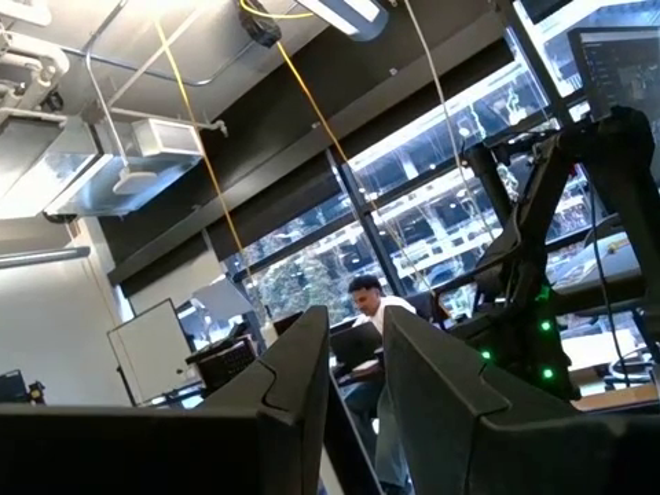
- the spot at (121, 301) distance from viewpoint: 443 centimetres.
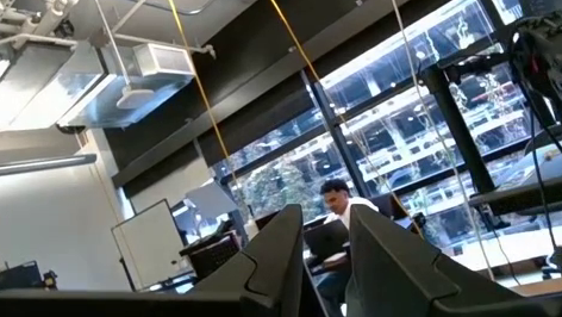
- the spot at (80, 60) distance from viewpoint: 261 centimetres.
